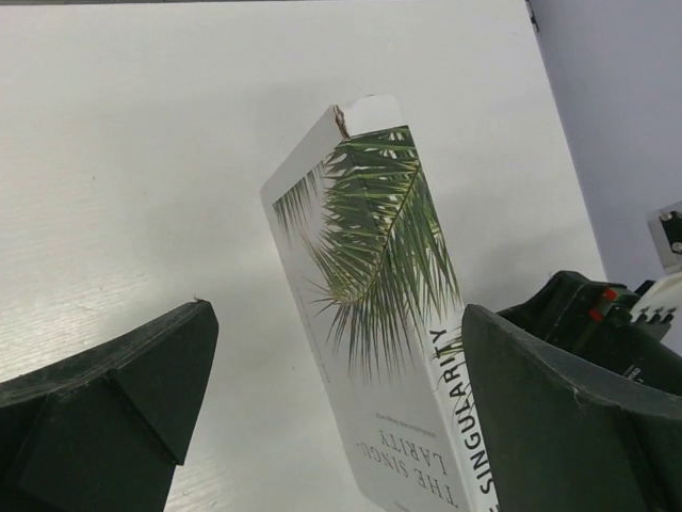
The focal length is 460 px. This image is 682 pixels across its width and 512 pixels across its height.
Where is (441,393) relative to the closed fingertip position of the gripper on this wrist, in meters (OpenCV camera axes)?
(0.051, 0.050, 0.078)

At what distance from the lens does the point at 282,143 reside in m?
0.402

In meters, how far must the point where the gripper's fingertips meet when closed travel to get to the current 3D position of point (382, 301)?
0.095

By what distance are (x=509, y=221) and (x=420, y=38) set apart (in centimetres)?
21.2

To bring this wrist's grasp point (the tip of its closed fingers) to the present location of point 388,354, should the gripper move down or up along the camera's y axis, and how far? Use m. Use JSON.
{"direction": "down", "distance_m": 0.036}

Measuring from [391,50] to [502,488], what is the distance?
439mm

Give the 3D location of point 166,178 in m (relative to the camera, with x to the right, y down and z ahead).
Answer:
(-0.135, -0.060, 0.361)

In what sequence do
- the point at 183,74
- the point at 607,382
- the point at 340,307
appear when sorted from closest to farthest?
the point at 607,382 → the point at 340,307 → the point at 183,74

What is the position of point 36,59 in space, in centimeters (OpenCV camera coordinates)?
(-21.9, -14.2, 33.7)

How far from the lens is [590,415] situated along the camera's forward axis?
6.7 cm

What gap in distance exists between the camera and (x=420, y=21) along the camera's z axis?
0.480 meters

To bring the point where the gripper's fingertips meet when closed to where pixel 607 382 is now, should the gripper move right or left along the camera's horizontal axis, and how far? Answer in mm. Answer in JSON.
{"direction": "right", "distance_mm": 50}

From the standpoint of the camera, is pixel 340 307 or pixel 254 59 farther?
pixel 254 59

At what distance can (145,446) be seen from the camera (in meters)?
0.102

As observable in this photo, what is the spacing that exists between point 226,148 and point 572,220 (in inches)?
15.56

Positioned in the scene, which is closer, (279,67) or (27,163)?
(27,163)

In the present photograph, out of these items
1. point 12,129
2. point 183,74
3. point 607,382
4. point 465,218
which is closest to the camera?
point 607,382

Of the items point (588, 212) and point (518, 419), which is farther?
point (588, 212)

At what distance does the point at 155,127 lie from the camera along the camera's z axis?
0.363 meters

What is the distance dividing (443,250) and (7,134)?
308 mm

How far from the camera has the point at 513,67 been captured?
0.525 m

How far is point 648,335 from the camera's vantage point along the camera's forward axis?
26.9 cm

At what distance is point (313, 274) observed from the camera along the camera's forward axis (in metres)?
0.308

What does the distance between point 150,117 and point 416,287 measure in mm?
260

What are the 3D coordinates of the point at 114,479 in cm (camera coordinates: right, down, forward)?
(-4.4, 4.3, 8.9)

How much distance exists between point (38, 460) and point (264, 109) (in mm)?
368

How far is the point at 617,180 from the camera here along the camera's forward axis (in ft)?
1.811
